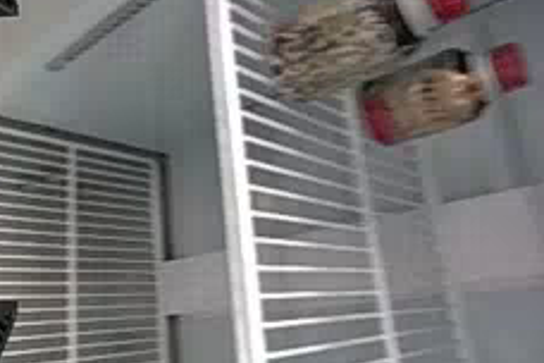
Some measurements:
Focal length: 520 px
how wide would u say the bottle near (x=433, y=96) is
1. 106 mm
2. 61 mm
3. 35 mm
2

Please tell me the depth of the bottle near (x=433, y=96) as seen from the camera.
1. 1011 mm
2. 422 mm
3. 654 mm
2

